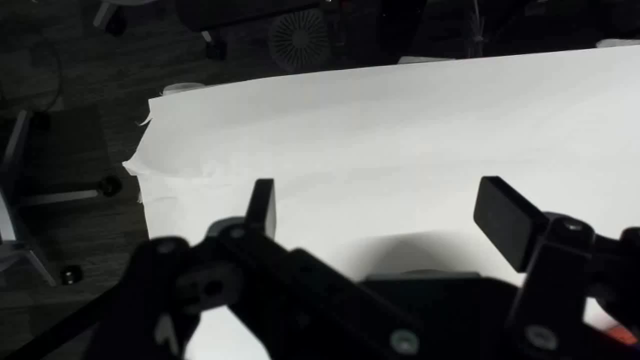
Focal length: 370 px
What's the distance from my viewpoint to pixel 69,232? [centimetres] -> 136.9 centimetres.
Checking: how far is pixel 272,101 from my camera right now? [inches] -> 16.3 inches.
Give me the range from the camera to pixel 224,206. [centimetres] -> 41.7 centimetres.
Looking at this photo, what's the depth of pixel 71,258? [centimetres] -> 137.2 centimetres.
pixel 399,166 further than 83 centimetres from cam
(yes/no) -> No.
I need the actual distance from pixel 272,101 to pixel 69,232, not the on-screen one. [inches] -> 52.4 inches.
